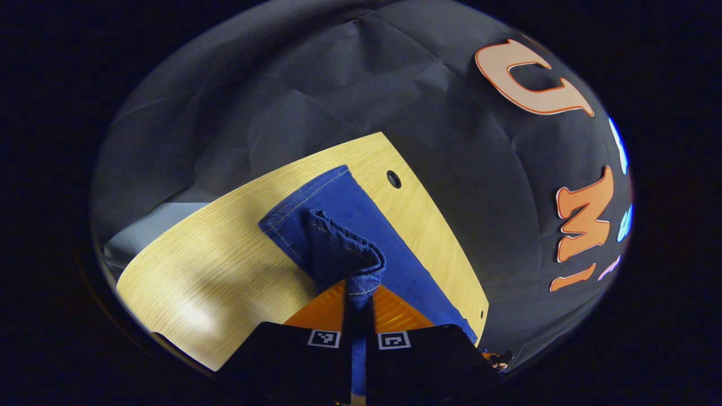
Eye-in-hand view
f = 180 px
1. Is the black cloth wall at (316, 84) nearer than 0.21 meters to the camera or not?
no
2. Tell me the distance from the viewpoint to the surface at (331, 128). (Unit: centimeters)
I'd estimate 65.7 centimeters.
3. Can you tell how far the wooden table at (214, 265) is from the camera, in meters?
The wooden table at (214, 265) sits about 0.145 meters away.
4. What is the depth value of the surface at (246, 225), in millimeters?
It's about 196 millimeters away.
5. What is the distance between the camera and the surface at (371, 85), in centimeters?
Close to 48.9 centimeters.
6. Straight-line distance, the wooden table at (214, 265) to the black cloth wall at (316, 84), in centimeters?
Close to 65.2 centimeters.
